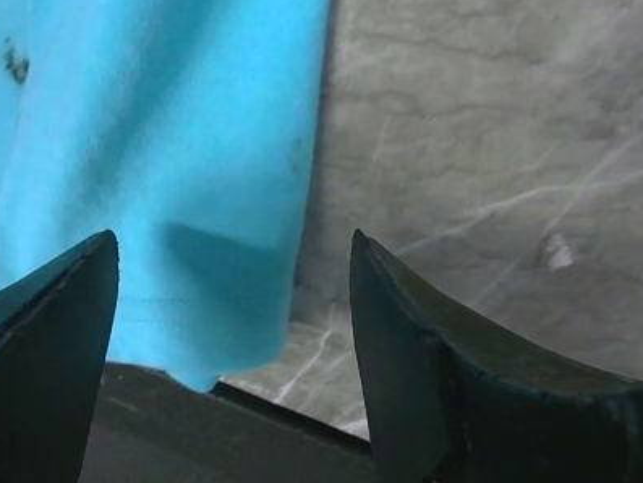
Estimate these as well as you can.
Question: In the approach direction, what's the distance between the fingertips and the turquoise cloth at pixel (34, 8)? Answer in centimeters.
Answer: 5.7 cm

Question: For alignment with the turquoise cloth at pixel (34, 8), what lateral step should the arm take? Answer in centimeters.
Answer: left 5.2 cm

